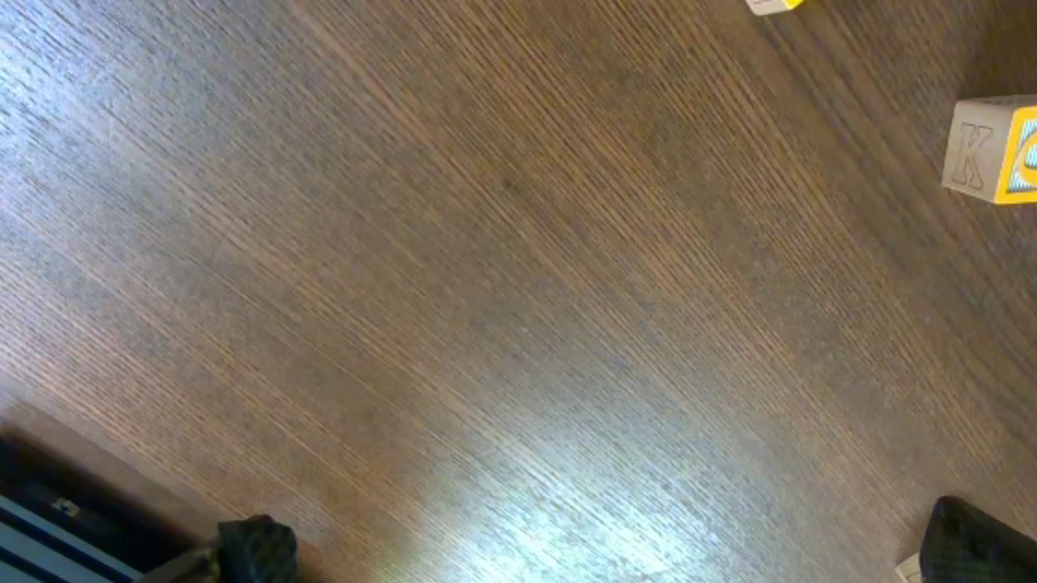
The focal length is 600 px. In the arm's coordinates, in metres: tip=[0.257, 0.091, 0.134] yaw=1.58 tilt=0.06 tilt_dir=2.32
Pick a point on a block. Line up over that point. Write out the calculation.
Block: pixel (1023, 145)
Going straight down, the gripper lands at: (571, 267)
Error right in the picture ≈ 0.141 m
Error up in the picture ≈ 0.049 m
Picture right, in the arm's axes = (cos(yaw), sin(yaw)) = (cos(1.58), sin(1.58)) = (-0.009, 1.000)
Picture up, in the arm's axes = (-sin(yaw), cos(yaw)) = (-1.000, -0.009)
Move = error right × picture right + error up × picture up = 0.141 × (-0.009, 1.000) + 0.049 × (-1.000, -0.009) = (-0.050, 0.141) m
New position = tip + move = (0.257, 0.091) + (-0.050, 0.141) = (0.207, 0.232) m
Distance to move = √((-0.050)² + 0.141²) = 0.150 m
Lined up to begin with (within 0.02 m)? 0.150 ≥ 0.02, so no
